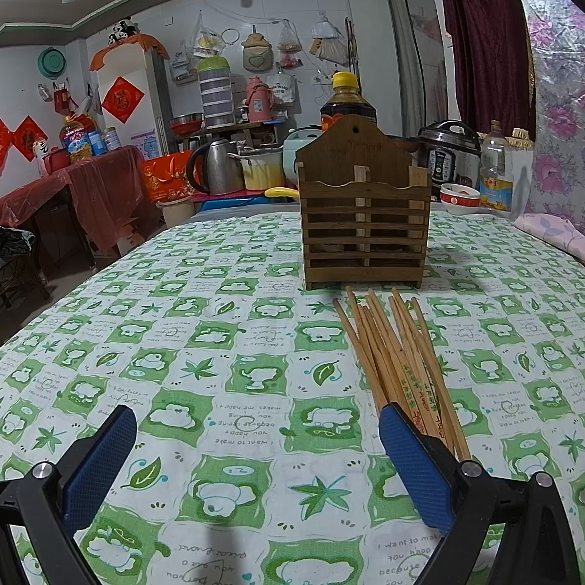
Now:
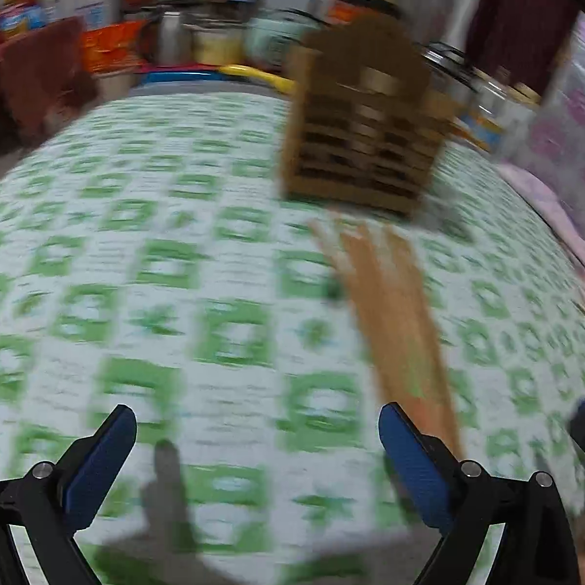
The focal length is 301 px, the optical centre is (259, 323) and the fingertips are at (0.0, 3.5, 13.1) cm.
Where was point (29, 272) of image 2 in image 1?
[109, 340]
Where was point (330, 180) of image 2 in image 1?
[341, 265]
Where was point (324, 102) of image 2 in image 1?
[320, 204]
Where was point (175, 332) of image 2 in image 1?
[213, 375]
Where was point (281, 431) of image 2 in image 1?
[285, 436]
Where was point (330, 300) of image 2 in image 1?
[338, 350]
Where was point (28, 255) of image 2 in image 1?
[108, 330]
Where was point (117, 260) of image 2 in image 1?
[176, 334]
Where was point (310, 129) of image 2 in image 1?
[314, 227]
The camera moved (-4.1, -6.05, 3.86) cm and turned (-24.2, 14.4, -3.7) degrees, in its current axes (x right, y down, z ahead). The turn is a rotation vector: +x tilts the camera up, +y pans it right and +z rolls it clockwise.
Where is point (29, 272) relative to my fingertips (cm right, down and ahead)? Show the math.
Same point in image 1: (109, 340)
Lens distortion: too large to triangulate
Depth ≈ 16.7 cm
Right of the camera ≈ -16.5 cm
Down from the camera ≈ -3.7 cm
From the fingertips = (right, down, depth) − fingertips = (-16.5, -3.7, 16.7) − (0.0, 3.5, 13.1) = (-16.5, -7.2, 3.6) cm
Would the fingertips close on that exact spot? no
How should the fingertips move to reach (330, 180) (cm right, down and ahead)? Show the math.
Same point in image 1: (341, 265)
Lens distortion: too large to triangulate
Depth ≈ 23.3 cm
Right of the camera ≈ 6.1 cm
Down from the camera ≈ -12.3 cm
From the fingertips = (right, down, depth) − fingertips = (6.1, -12.3, 23.3) − (0.0, 3.5, 13.1) = (6.1, -15.8, 10.2) cm
Would the fingertips close on that exact spot? no
